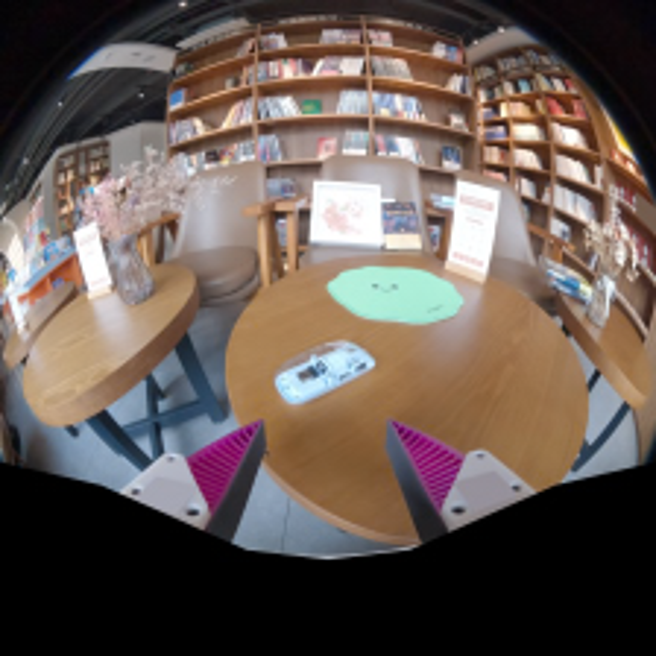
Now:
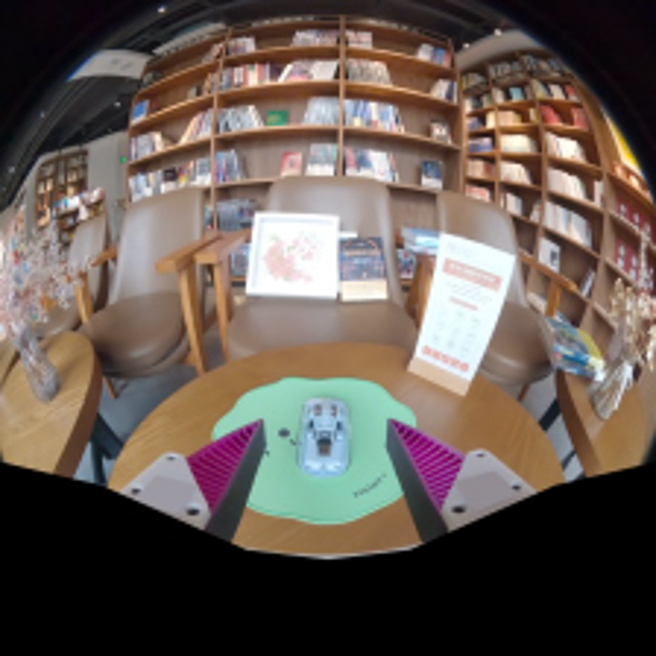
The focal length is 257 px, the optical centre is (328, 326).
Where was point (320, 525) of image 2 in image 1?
[410, 322]
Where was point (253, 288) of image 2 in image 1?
[315, 237]
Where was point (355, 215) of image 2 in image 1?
[393, 185]
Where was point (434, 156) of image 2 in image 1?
[453, 142]
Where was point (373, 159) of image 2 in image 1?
[400, 144]
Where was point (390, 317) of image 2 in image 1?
[424, 259]
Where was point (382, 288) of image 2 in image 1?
[416, 240]
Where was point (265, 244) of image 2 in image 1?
[322, 205]
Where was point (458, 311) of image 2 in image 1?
[472, 226]
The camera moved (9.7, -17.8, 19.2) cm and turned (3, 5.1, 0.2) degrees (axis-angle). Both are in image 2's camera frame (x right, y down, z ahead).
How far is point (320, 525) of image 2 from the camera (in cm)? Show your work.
Match in image 1: (410, 322)
Lens distortion: too large to triangulate
Depth: about 18.9 cm
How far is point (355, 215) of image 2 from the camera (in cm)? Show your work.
Match in image 1: (393, 185)
Lens distortion: too large to triangulate
Depth: about 86.2 cm
